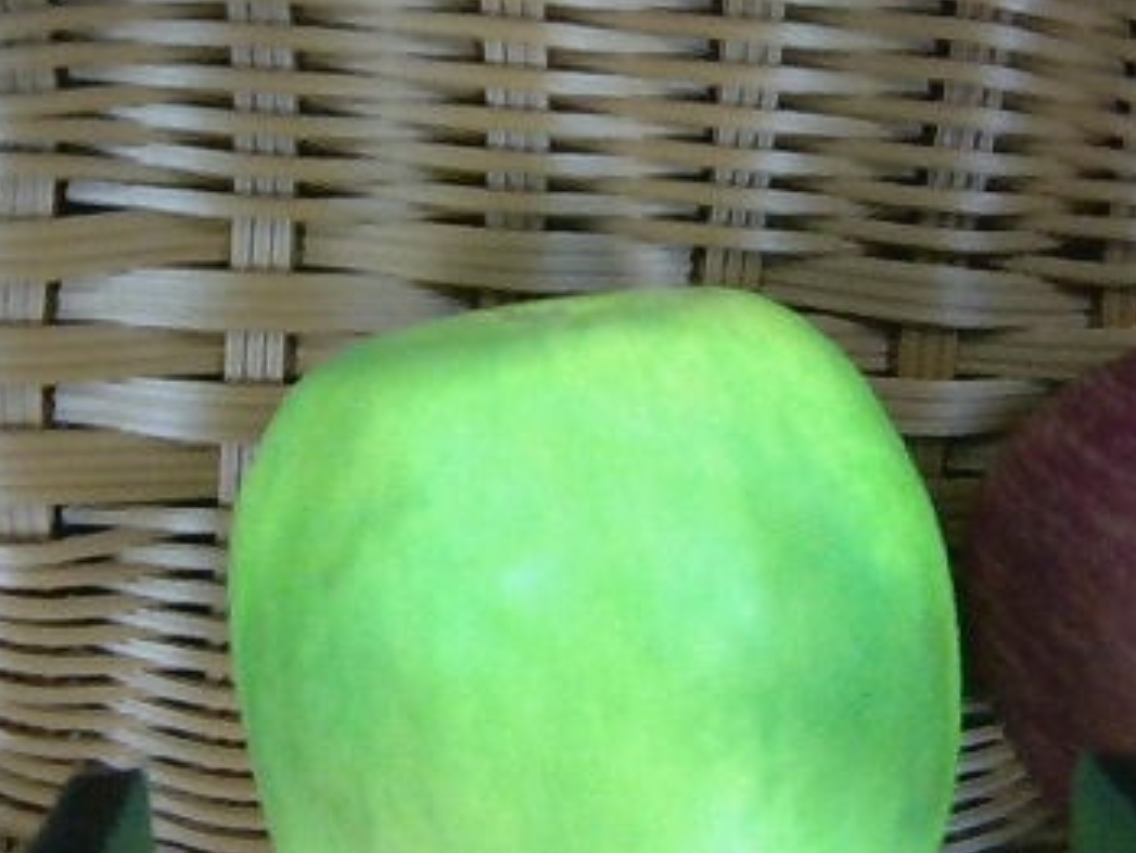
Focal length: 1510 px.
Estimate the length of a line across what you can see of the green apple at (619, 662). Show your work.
Physical span ≈ 7.7 cm
Edges: (242, 705), (954, 625)
Span in pixels = √((954 - 242)² + (705 - 625)²) = 716 px
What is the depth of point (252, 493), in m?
0.170
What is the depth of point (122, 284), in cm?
20.3
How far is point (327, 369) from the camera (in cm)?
17.4
